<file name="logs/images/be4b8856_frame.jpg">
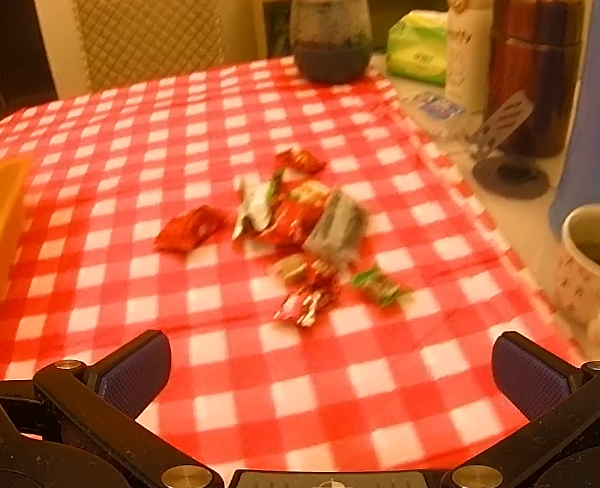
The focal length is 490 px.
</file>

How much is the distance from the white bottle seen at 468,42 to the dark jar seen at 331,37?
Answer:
21.2 centimetres.
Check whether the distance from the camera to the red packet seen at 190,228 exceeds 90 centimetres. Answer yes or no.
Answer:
No.
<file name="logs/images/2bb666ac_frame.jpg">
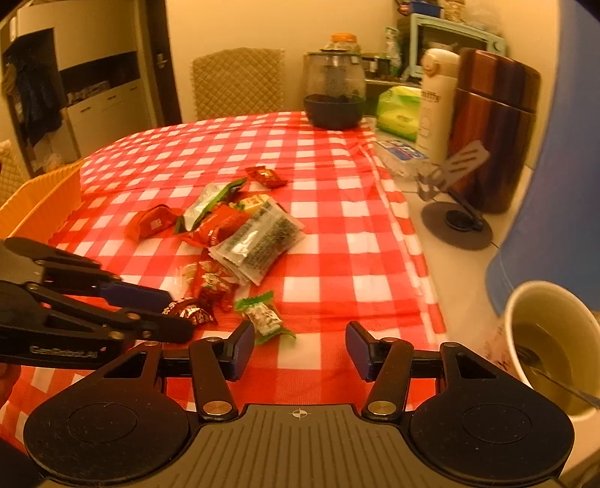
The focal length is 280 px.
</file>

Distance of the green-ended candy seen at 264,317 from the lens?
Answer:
18.6 centimetres.
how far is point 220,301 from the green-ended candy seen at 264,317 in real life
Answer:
4.3 centimetres.
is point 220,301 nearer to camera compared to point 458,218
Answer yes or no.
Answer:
Yes.
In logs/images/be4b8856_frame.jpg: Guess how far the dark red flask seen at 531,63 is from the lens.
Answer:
48.1 centimetres.
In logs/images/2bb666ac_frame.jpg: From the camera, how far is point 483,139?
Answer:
25.5 centimetres.
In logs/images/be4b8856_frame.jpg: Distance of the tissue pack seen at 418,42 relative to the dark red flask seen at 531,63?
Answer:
27.2 centimetres.
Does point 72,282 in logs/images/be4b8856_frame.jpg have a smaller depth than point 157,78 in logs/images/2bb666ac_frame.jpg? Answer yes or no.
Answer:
Yes.
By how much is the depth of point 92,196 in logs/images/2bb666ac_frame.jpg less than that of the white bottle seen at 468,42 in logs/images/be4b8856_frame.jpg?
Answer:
20.0 centimetres.
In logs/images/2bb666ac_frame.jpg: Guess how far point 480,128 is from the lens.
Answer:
25.1 centimetres.
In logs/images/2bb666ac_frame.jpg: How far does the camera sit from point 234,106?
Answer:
111.2 centimetres.
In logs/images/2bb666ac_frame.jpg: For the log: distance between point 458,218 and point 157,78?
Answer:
354.7 centimetres.
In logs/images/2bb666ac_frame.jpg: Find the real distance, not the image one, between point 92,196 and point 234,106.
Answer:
93.9 centimetres.
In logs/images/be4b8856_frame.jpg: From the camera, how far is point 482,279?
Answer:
39.3 centimetres.
